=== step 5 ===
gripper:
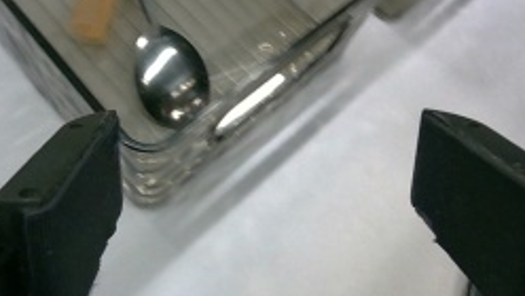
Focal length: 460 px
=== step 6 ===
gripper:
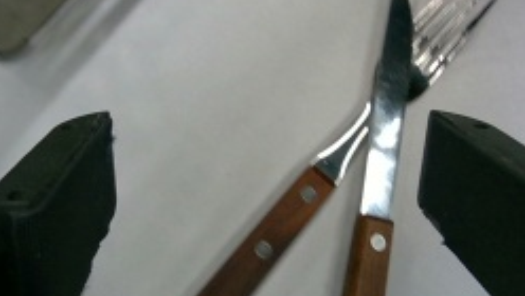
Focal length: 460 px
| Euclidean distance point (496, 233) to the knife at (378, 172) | 11 centimeters. |
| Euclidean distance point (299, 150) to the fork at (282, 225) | 3 centimeters. |
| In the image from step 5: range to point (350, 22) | 21 centimeters. |
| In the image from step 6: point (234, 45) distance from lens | 20 centimeters. |
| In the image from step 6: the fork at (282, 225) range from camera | 18 centimeters. |
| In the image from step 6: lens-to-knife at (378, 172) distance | 19 centimeters. |
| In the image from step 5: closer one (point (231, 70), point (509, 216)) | Point (509, 216). |
